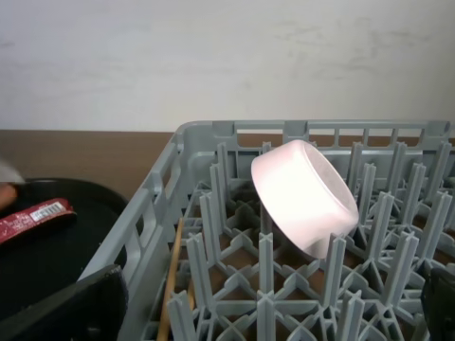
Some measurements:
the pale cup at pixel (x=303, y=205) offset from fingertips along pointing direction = 15.1 cm.
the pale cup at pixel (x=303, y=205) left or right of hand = Right.
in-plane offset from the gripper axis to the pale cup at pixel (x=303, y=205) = Right by 2.7 cm and down by 6.3 cm.
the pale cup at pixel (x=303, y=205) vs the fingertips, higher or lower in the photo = Higher.
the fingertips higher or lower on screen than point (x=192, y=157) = Lower.
